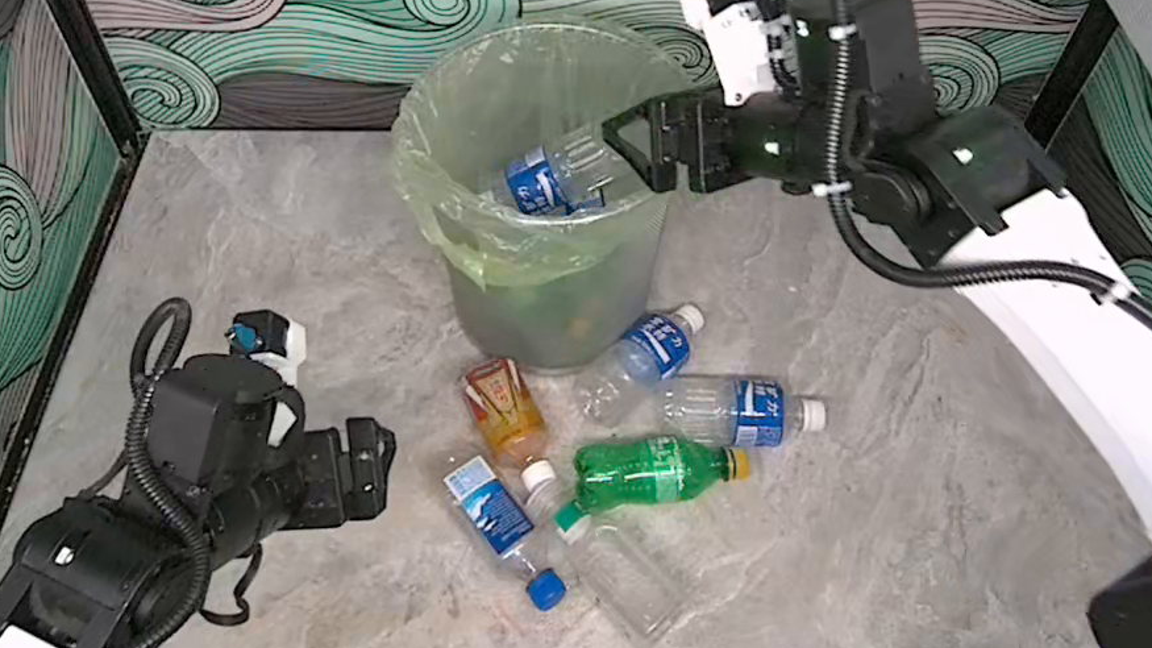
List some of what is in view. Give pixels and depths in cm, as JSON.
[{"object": "orange juice bottle", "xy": [512, 420], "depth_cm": 91.7}, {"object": "clear empty bottle white cap", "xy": [635, 584], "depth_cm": 86.5}]
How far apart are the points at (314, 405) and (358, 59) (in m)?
0.453
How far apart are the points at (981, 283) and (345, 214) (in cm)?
80.5
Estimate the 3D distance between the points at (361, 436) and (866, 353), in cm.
60.1
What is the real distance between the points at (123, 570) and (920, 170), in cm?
44.9
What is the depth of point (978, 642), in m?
0.844
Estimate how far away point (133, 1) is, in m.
1.131
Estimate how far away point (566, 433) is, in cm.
96.8
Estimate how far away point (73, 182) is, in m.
1.142
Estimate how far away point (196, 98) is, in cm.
123.9
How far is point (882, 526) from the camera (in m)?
0.906
